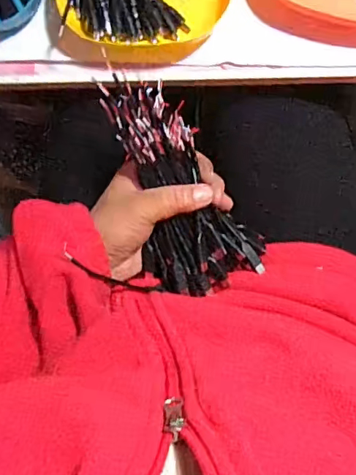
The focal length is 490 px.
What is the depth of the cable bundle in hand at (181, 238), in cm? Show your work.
Opposite edges: (158, 83), (212, 290)
Real span ≈ 16.4 cm
Span in the image = sqrt((212 - 158)^2 + (290 - 83)^2) = 214 px
Depth = focal length * real span / span in the image = 490 * 16.4 / 214 = 37.6 cm
